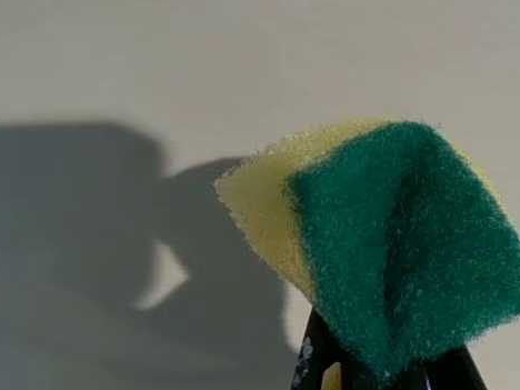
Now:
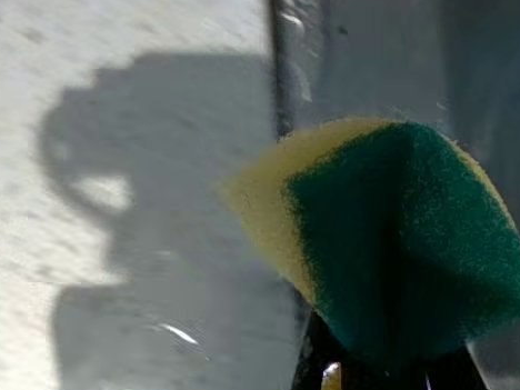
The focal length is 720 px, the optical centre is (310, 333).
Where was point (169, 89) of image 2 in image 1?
out of view
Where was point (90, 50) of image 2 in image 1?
out of view
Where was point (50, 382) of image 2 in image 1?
out of view
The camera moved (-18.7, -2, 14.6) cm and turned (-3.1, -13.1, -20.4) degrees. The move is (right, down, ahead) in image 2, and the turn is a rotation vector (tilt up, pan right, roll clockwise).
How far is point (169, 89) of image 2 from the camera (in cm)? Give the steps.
Same point in image 1: out of view, so can't triangulate
Estimated depth ≈ 23.3 cm
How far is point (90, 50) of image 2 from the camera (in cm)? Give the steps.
Same point in image 1: out of view, so can't triangulate
Estimated depth ≈ 23.0 cm
